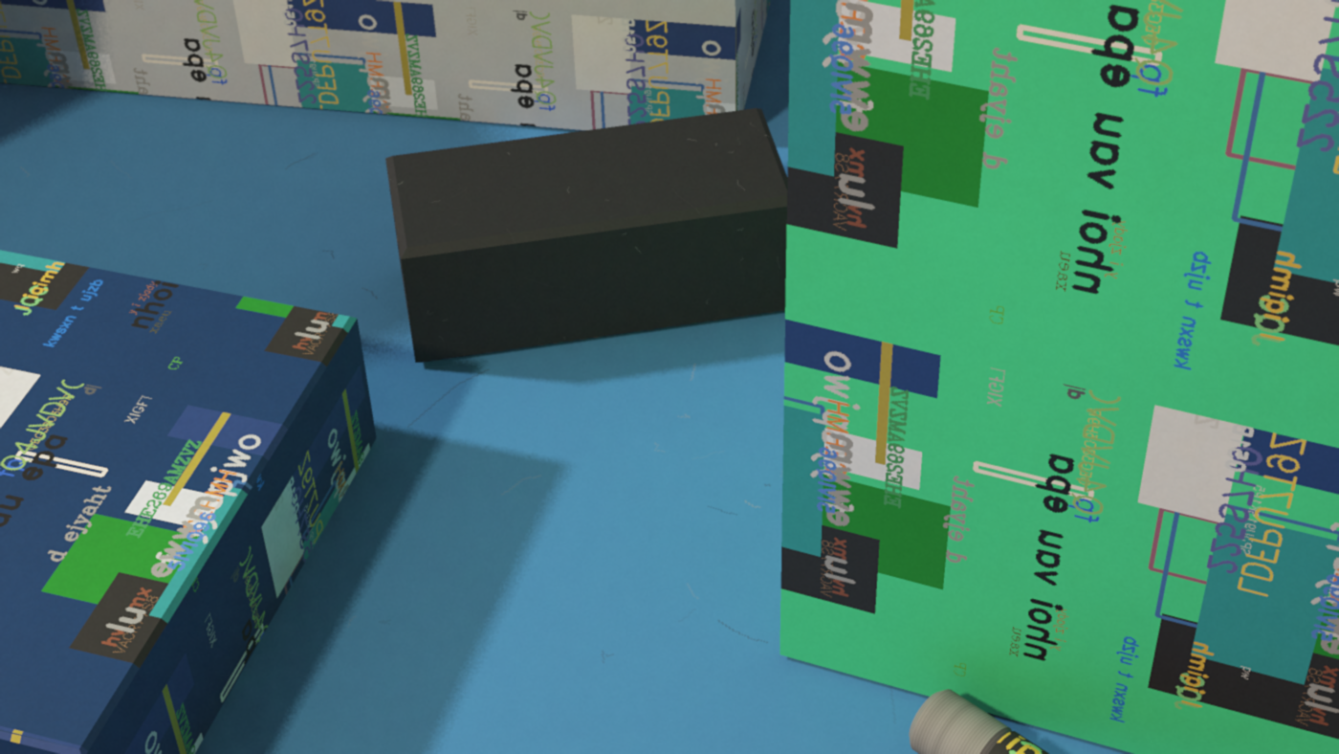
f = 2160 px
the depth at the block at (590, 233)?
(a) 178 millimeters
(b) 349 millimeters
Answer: b
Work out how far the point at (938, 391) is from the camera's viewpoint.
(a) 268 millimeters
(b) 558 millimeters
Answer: a
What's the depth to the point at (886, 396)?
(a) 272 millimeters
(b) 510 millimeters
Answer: a
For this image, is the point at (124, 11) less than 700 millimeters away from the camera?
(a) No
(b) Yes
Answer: b
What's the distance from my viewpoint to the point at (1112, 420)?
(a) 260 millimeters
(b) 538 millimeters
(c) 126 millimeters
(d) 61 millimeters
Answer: a
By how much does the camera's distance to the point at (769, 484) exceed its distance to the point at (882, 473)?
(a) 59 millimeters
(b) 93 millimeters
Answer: a
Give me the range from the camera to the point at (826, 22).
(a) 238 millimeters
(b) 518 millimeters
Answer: a
